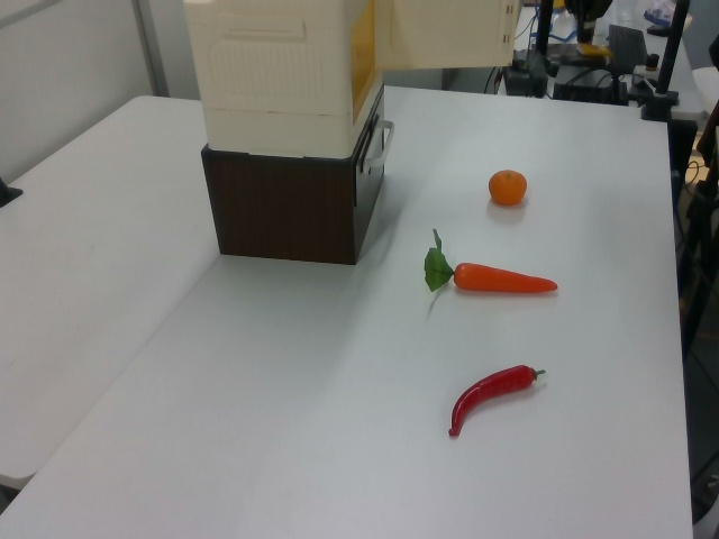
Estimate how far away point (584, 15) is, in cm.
115.5
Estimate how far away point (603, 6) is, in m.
1.12
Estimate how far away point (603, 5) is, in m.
1.12
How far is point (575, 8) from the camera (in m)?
1.17
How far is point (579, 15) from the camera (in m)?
1.17
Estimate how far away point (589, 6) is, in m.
1.15
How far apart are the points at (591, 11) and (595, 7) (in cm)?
1.5
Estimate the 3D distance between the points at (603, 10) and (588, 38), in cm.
5.7
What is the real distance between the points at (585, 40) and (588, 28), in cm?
2.4
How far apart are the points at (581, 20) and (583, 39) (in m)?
0.03
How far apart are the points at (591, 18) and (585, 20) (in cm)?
2.2
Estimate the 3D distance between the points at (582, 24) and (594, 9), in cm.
4.7
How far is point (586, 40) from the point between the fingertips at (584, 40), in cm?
0.8
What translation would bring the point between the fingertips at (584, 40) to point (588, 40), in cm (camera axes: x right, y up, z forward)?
0.4, -0.2, -0.7
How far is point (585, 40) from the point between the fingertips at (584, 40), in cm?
0.9
